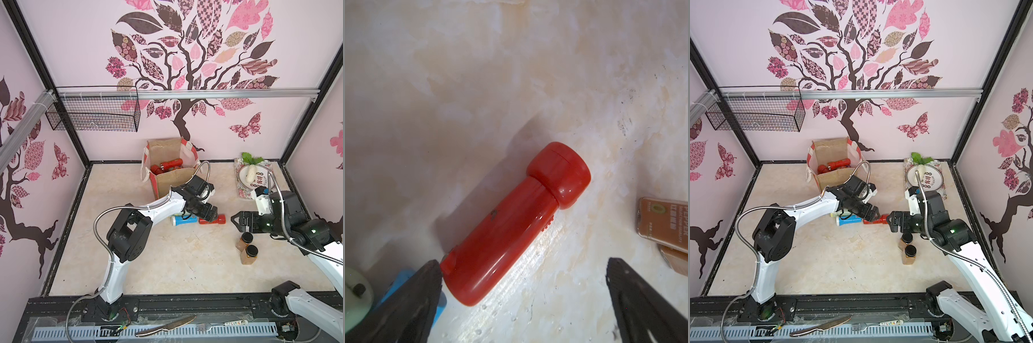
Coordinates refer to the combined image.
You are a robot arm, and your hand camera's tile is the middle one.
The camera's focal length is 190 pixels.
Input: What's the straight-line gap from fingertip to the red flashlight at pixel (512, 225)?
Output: 3.8 cm
